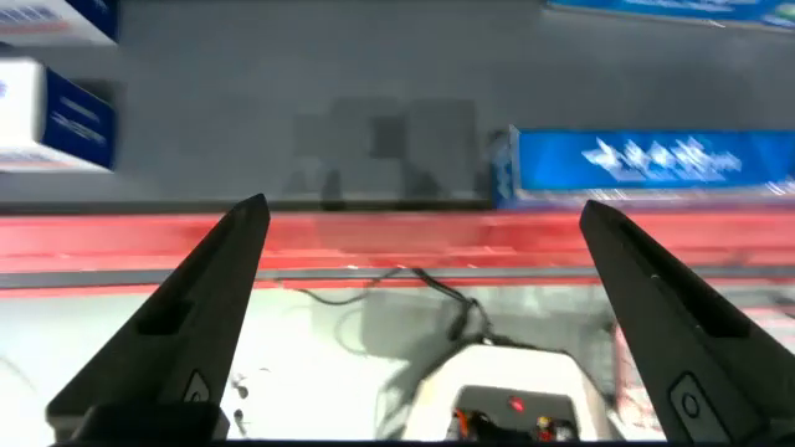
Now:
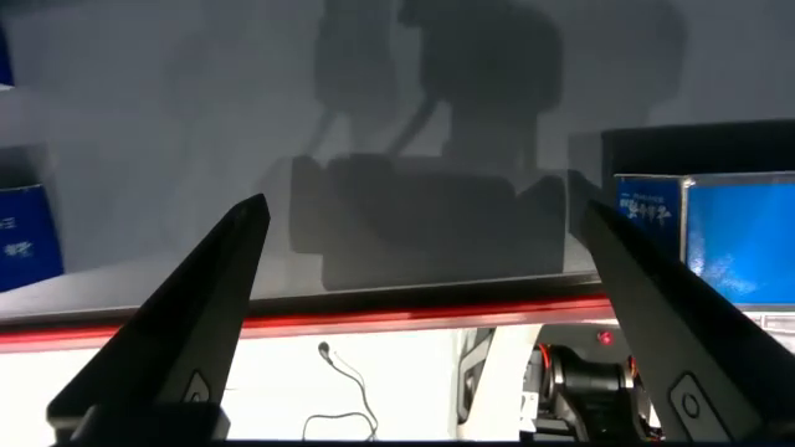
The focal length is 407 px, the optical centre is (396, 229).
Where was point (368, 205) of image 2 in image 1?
[349, 139]
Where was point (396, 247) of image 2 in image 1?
[364, 167]
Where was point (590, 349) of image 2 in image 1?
[502, 416]
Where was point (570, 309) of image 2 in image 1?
[470, 217]
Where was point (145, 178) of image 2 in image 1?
[196, 106]
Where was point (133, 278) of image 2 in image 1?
[168, 173]
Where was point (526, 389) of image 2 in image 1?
out of view
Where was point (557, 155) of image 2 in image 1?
[464, 122]
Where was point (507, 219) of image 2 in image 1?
[434, 156]
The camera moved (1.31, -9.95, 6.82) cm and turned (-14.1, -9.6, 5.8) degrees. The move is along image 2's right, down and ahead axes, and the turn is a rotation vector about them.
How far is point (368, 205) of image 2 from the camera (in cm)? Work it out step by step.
In image 1: (349, 139)
Lens distortion: small
With the camera's turn undone = (349, 139) rotated by (14.1, 9.6, -5.8) degrees = (402, 29)
Shift in y = 29 - 205 = -176 px
Pixels from centre = 29 - 229 = -200 px
Depth = (focal length × move down - pixels from centre × move ahead) / shift = (407 × (-9.95) - (-200) × 6.82) / (-176) = (-4049.65 - (-1364)) / (-176) = -2685.65 / (-176) = 15.3 cm
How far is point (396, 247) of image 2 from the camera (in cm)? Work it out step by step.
In image 1: (364, 167)
Lens distortion: small
With the camera's turn undone = (364, 167) rotated by (14.1, 9.6, -5.8) degrees = (421, 59)
Shift in y = 59 - 247 = -188 px
Pixels from centre = 59 - 229 = -170 px
Depth = (focal length × move down - pixels from centre × move ahead) / shift = (407 × (-9.95) - (-170) × 6.82) / (-188) = (-4049.65 - (-1159.4)) / (-188) = -2890.25 / (-188) = 15.4 cm
